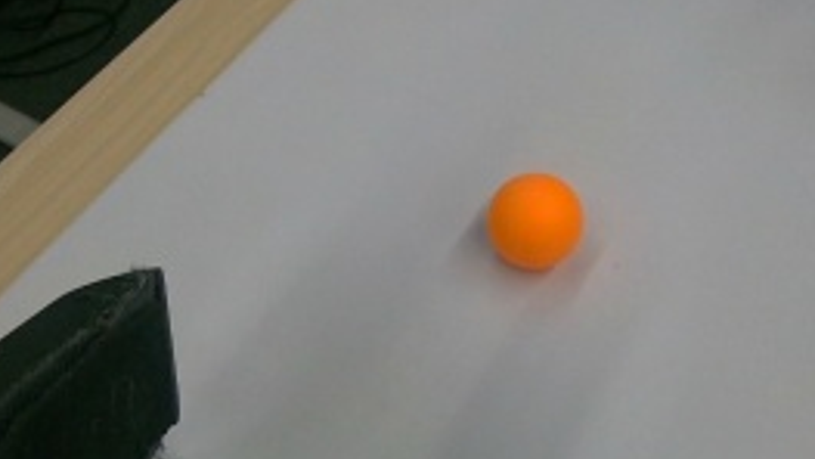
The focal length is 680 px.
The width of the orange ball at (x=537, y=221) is 1.5 inches.
